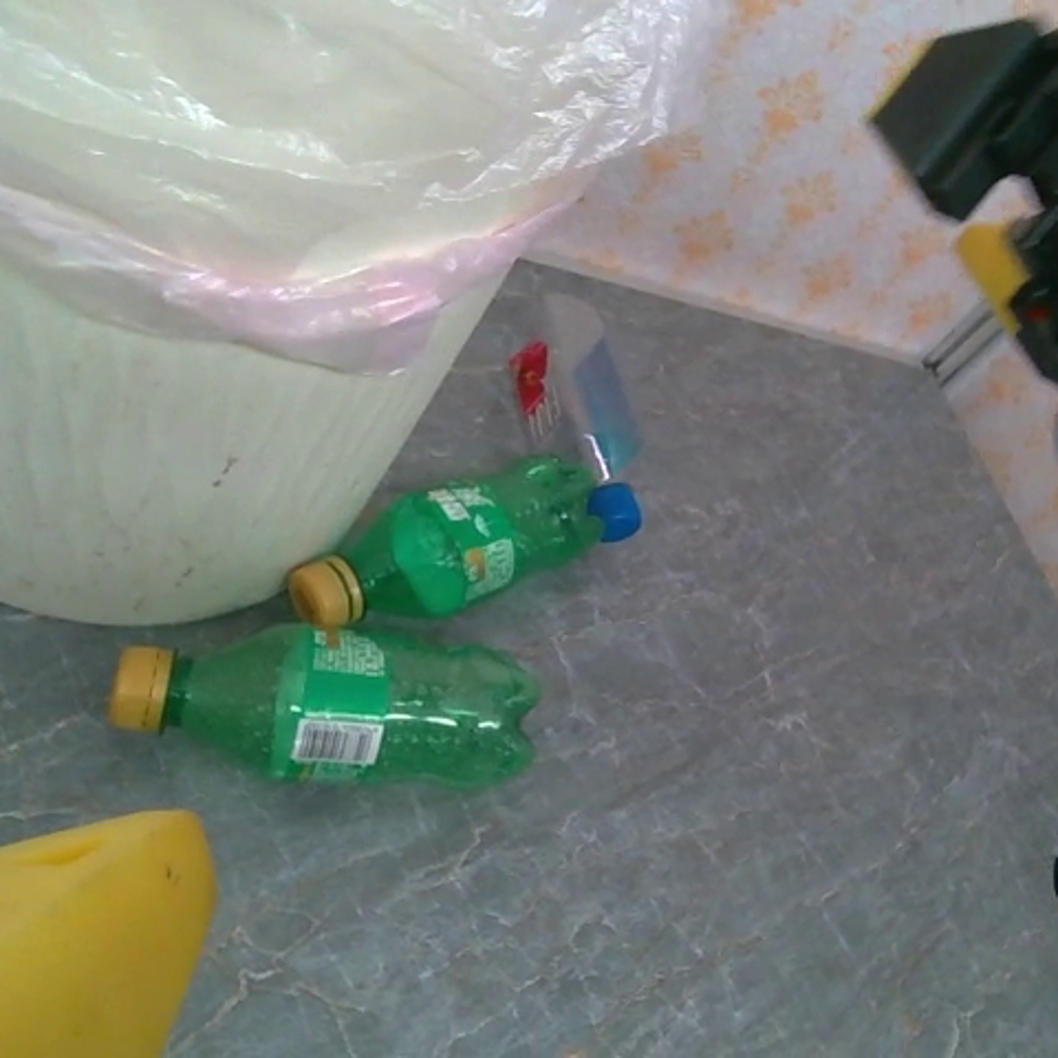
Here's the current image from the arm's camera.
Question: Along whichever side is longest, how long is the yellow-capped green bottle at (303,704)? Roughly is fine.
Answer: 15 cm.

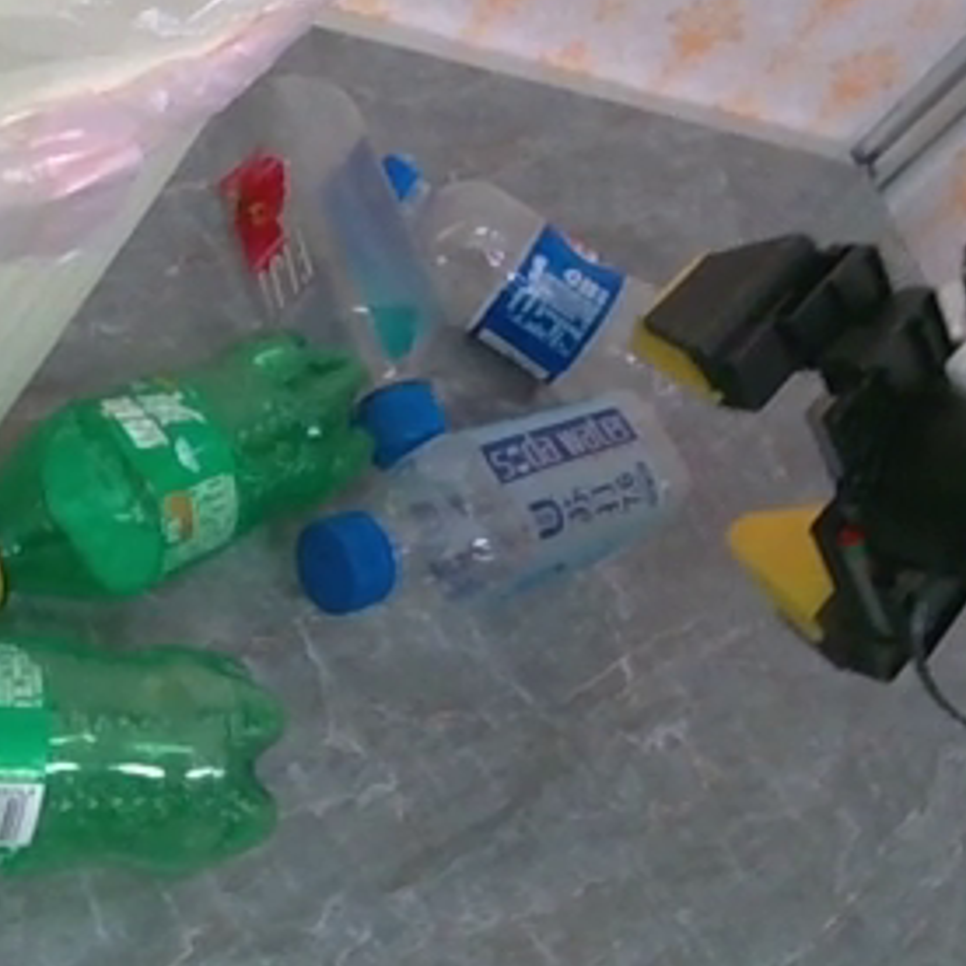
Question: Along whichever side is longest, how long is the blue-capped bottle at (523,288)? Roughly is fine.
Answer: 12 cm.

